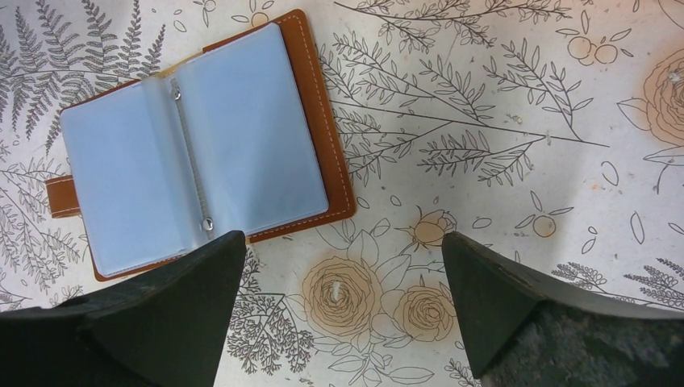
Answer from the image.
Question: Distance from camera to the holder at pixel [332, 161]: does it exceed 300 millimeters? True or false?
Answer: false

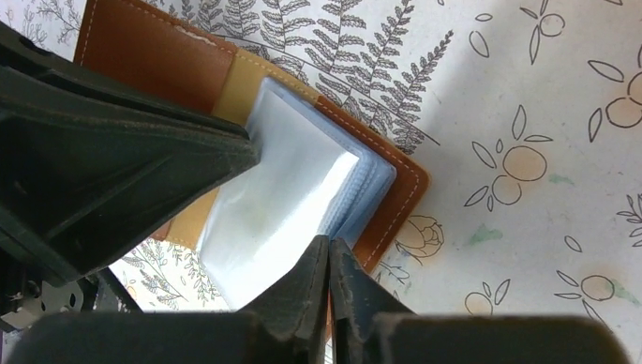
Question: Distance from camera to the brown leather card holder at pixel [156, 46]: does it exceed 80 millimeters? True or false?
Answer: true

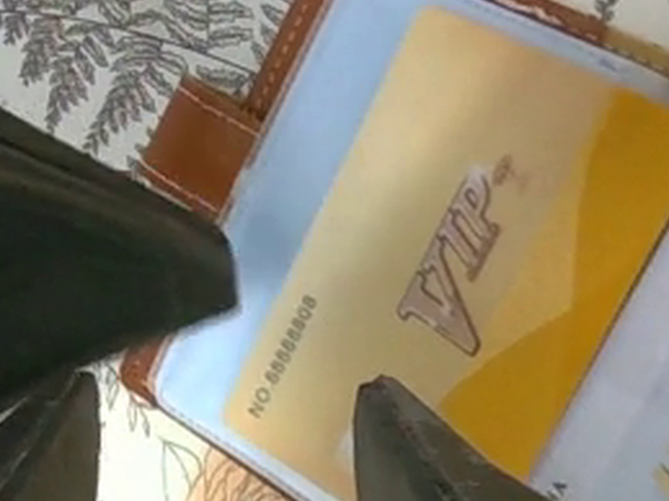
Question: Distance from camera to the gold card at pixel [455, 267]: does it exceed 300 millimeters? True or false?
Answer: false

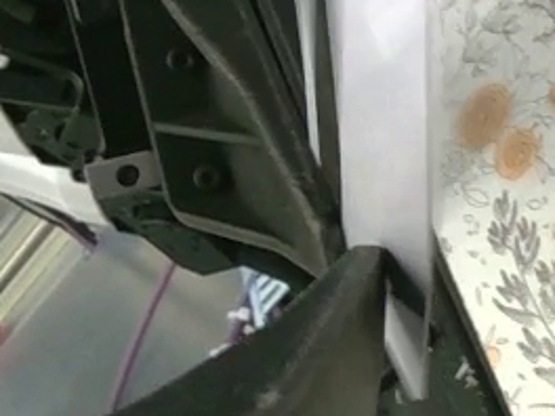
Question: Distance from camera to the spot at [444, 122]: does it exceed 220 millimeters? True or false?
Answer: true

